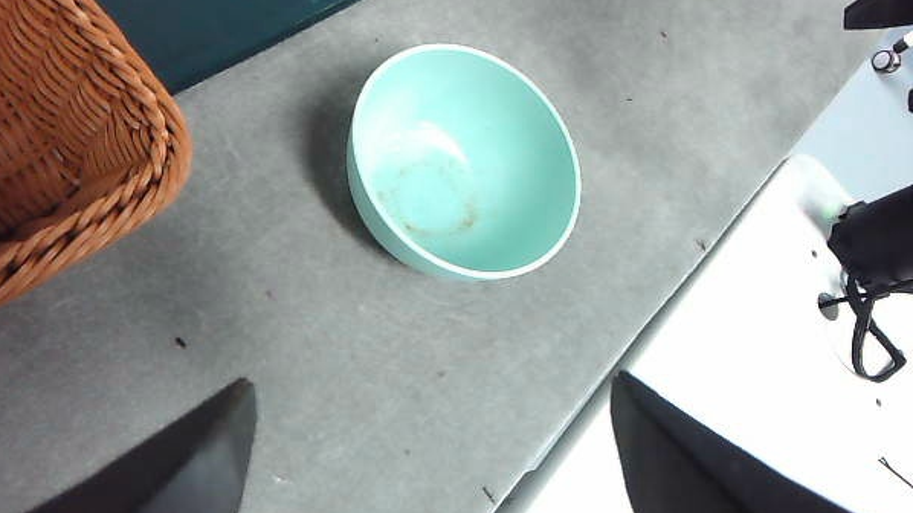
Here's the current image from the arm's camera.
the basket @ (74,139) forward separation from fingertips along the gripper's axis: 6.9 in
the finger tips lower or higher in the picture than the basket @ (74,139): Lower
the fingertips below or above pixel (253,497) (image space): Above
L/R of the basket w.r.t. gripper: Left
